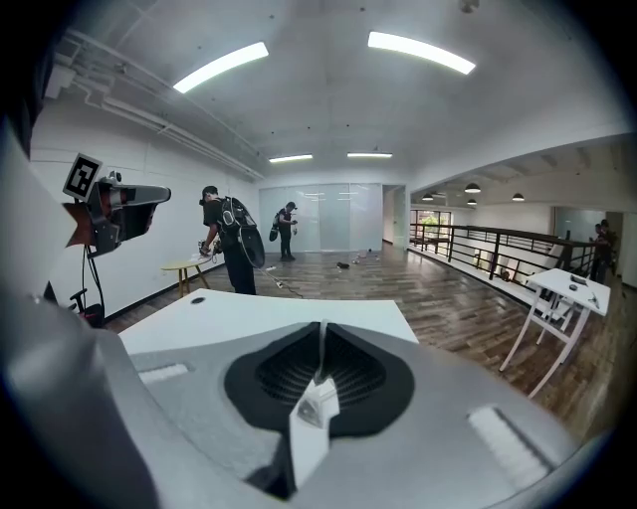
### Which of the small round yellow table at (x=184, y=265) and the spot at (x=367, y=140) is at the greater distance from the camera?
The spot at (x=367, y=140).

### Depth reading at the spot at (x=328, y=200) in feet?
15.0 feet.

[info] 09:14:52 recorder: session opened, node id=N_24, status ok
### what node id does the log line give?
N_24

### At what distance from the camera does the spot at (x=317, y=134) appear in feet?
10.8 feet.

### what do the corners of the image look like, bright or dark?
dark, with heavy vignetting

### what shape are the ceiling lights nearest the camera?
they're long, thin strips that look slightly curved through the lens.

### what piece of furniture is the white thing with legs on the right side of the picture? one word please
table

